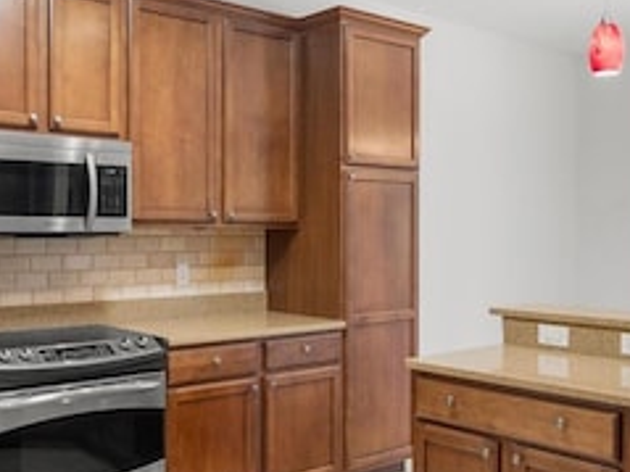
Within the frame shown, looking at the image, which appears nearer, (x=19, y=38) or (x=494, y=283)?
(x=19, y=38)

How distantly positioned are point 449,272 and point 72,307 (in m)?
2.88

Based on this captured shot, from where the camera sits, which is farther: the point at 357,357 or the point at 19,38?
the point at 357,357

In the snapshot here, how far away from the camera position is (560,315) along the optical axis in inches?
128

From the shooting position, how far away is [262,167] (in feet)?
13.9

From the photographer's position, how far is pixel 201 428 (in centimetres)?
363

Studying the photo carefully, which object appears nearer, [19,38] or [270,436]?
[19,38]

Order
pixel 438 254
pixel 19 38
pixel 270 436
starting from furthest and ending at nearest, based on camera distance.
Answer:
pixel 438 254
pixel 270 436
pixel 19 38

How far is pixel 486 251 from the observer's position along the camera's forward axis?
6.14 meters

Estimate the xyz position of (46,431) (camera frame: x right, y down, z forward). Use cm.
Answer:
(-103, 75, 303)

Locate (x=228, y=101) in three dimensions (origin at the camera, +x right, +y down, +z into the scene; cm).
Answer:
(-45, -68, 406)

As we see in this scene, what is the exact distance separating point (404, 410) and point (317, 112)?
171cm

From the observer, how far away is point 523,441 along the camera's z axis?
8.85 feet

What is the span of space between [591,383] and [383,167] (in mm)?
2020

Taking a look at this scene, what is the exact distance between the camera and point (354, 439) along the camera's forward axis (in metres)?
4.29

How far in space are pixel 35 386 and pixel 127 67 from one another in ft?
4.92

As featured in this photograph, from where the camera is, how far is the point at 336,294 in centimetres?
422

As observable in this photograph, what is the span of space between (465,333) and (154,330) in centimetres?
282

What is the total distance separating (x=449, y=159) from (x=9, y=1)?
3.43m

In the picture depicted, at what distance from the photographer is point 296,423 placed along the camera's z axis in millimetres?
4005

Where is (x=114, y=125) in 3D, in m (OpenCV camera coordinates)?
(-0.91, -0.50, 3.60)

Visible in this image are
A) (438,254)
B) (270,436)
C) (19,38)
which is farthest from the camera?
(438,254)

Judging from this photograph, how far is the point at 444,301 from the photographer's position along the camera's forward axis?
18.9ft
